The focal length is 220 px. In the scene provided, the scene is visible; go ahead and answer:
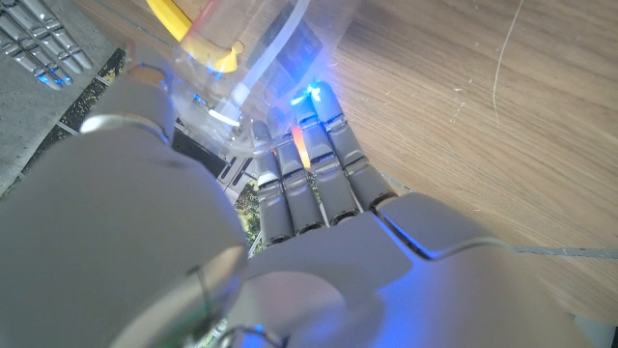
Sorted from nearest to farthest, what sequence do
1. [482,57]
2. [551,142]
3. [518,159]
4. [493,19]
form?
[493,19] → [482,57] → [551,142] → [518,159]

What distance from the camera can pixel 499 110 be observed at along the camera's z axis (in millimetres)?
182

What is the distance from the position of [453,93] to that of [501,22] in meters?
0.060

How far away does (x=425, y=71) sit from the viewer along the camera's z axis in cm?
19.2

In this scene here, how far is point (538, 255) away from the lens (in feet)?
1.048

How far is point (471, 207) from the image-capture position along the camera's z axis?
321 millimetres

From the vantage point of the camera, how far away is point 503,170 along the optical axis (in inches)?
9.09

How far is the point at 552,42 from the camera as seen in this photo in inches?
5.15

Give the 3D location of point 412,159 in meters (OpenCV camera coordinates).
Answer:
(0.154, -0.026, 0.306)

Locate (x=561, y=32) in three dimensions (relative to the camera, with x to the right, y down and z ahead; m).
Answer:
(0.149, -0.078, 0.126)

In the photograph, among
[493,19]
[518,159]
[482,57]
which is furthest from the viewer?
[518,159]

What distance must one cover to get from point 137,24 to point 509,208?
78.6 centimetres

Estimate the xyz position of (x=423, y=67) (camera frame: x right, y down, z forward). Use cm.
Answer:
(10.5, -9.0, 19.0)

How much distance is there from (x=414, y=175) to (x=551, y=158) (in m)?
0.157

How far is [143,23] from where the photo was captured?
1.586 feet

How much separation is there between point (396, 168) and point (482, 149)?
0.135 metres

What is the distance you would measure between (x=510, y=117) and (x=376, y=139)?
155 millimetres

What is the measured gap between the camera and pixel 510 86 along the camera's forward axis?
0.535ft

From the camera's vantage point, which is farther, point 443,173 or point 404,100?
point 443,173

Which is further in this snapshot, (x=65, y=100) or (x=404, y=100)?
(x=65, y=100)

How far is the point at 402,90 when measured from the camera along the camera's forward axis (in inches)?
8.77

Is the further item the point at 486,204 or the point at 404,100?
the point at 486,204

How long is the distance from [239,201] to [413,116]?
540mm
